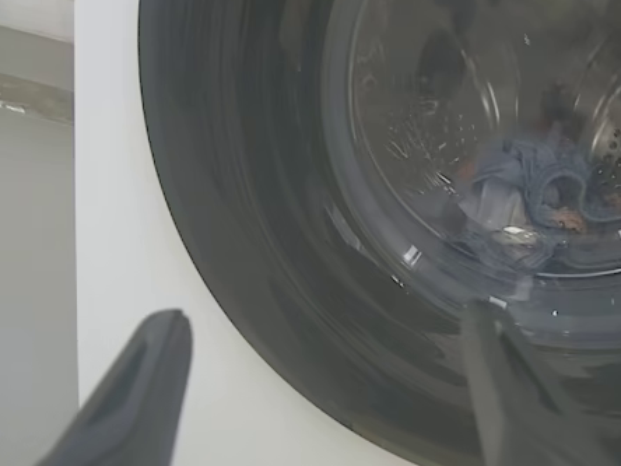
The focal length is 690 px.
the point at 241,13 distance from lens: 36.0 cm
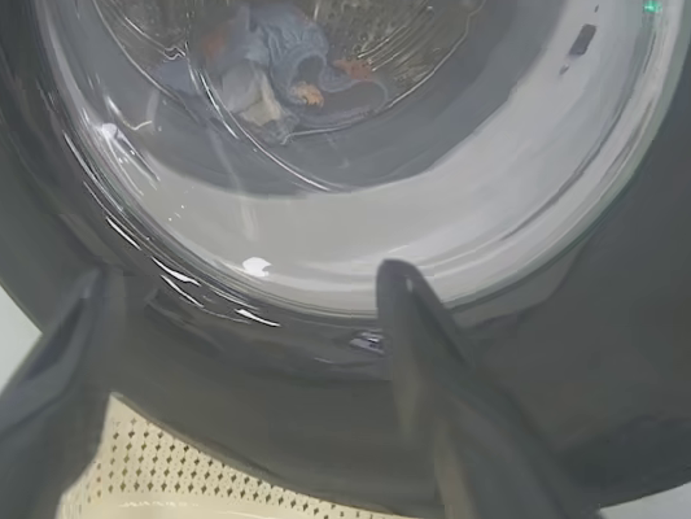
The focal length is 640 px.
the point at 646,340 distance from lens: 26.3 cm
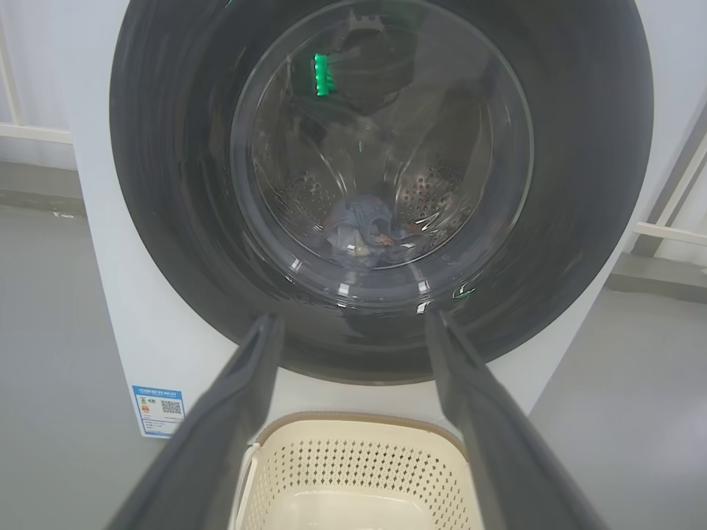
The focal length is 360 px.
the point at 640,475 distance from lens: 62.1 cm
